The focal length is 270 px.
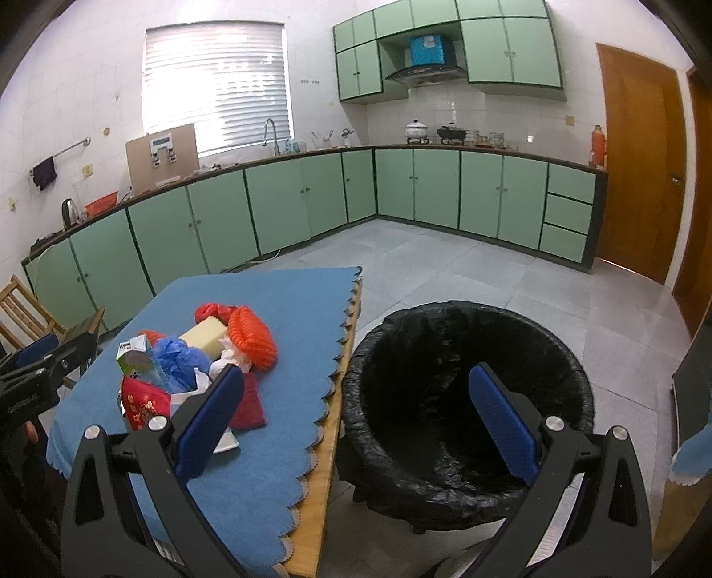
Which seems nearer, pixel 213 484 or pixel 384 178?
pixel 213 484

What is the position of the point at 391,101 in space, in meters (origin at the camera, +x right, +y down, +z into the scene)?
(0.375, -2.133, 2.510)

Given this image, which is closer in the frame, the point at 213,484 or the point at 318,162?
the point at 213,484

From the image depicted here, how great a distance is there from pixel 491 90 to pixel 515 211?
1111 mm

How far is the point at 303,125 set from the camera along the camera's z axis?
2.332 m

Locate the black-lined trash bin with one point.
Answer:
[464,402]

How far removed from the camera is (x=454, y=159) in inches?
75.50

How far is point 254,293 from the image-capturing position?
22.54 inches

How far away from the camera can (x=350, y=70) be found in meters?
2.189

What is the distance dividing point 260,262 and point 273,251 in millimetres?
135

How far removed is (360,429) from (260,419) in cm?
12.4

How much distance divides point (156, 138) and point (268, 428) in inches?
78.63

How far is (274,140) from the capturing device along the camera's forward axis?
2.106 metres

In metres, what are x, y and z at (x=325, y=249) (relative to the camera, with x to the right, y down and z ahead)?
(-0.259, -0.335, 2.134)

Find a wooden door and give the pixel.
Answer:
(641,169)

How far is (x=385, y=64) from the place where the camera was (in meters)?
1.990

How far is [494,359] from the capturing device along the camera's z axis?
0.423m

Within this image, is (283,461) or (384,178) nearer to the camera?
(283,461)

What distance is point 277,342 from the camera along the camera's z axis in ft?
1.391
